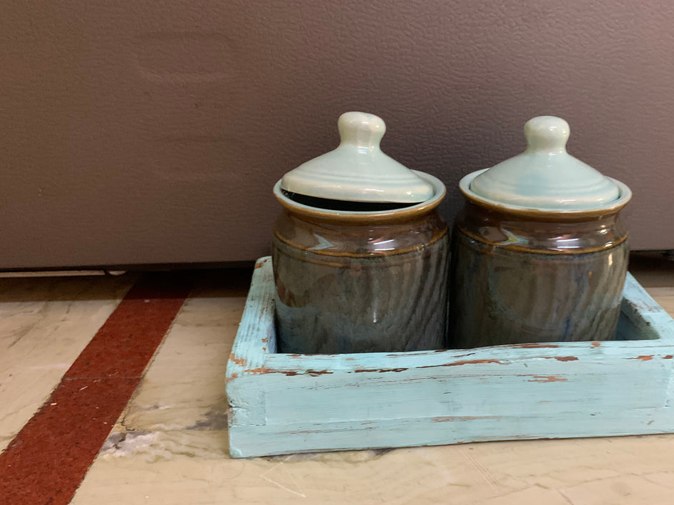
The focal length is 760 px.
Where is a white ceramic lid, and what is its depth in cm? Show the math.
Pixel: (358, 168)
Edge pixels: (283, 175), (432, 185)
Span in pixels = √((432 - 283)² + (185 - 175)²) = 149 px
True span ≈ 8.2 cm
Depth = focal length × true span / span in pixels = 760 × 8.2 / 149 = 41.8 cm
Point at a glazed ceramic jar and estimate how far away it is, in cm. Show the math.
Pixel: (359, 250)
Edge pixels: (354, 112), (363, 351)
Span in pixels = √((363 - 354)² + (351 - 112)²) = 239 px
True span ≈ 13.4 cm
Depth = focal length × true span / span in pixels = 760 × 13.4 / 239 = 42.6 cm
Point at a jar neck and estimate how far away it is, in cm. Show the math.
Pixel: (359, 233)
Edge pixels: (273, 233), (443, 233)
Span in pixels = 443 - 273 = 170 px
True span ≈ 9.3 cm
Depth = focal length × true span / span in pixels = 760 × 9.3 / 170 = 41.6 cm
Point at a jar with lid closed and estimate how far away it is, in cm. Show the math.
Pixel: (538, 248)
Edge pixels: (515, 342), (566, 122)
Span in pixels = √((566 - 515)² + (342 - 122)²) = 226 px
True span ≈ 12.8 cm
Depth = focal length × true span / span in pixels = 760 × 12.8 / 226 = 43.0 cm
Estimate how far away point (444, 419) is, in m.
0.433
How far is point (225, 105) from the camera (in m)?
0.533
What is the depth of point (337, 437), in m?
0.430
